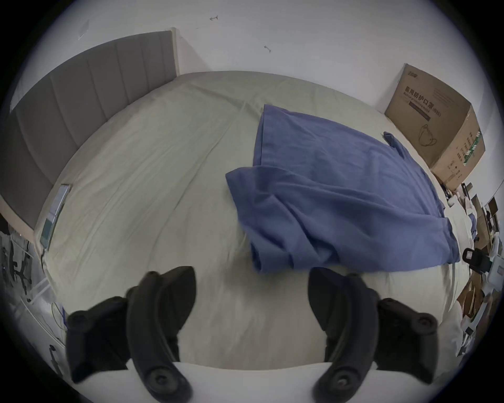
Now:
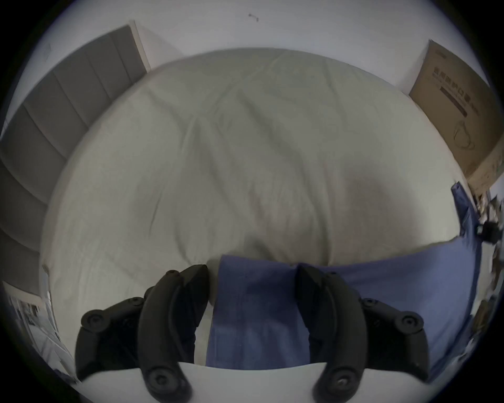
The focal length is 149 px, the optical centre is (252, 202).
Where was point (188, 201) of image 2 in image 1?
[253, 126]
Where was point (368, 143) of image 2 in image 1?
[327, 123]
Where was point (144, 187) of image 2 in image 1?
[226, 121]
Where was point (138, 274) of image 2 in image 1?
[227, 143]
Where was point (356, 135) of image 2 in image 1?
[321, 120]
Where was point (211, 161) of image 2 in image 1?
[260, 118]
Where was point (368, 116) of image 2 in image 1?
[331, 116]
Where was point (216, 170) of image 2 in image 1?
[263, 120]
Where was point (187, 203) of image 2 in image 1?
[253, 126]
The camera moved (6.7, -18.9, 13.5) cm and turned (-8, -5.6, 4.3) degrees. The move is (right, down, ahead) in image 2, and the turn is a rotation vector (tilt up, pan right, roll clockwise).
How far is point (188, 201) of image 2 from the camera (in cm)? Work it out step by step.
Match in image 1: (253, 126)
Lens distortion: too large to triangulate
Depth by eye ≈ 11.5 cm
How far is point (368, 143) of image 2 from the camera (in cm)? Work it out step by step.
Match in image 1: (327, 123)
Lens distortion: too large to triangulate
Depth by eye ≈ 13.6 cm
